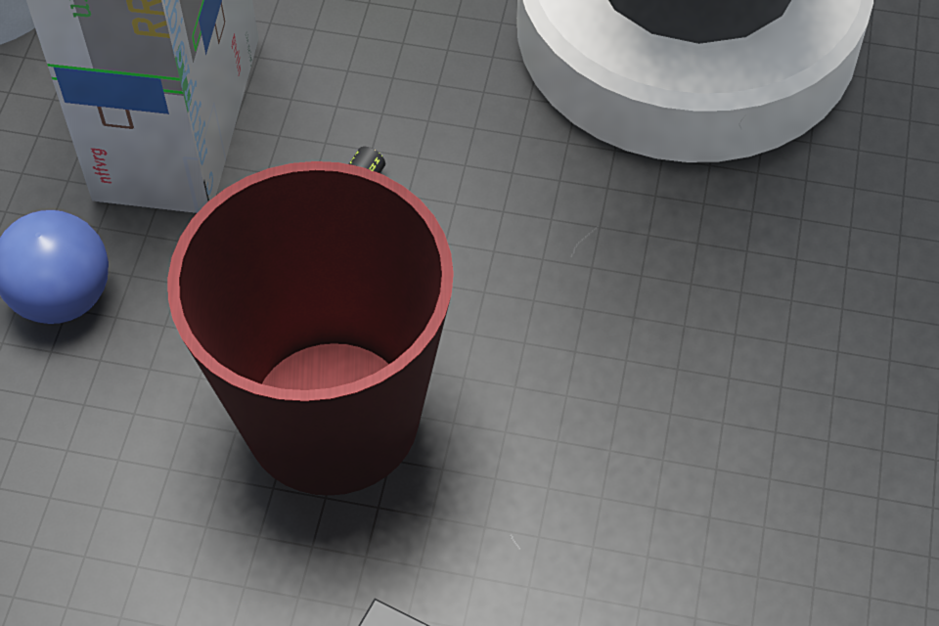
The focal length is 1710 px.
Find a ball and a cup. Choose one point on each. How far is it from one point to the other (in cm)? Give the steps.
Ball: at (52, 266), depth ≈ 51.3 cm
Cup: at (316, 317), depth ≈ 52.0 cm
Gap across the image ≈ 8.0 cm
Depth gap = 52.0 - 51.3 = 0.7 cm
Straight-line distance = √(gap across the image² + depth gap²) = √(8.0² + 0.7²) = 8.0 cm
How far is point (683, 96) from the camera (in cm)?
54.4
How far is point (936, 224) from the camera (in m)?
0.558
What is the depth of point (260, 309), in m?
0.505
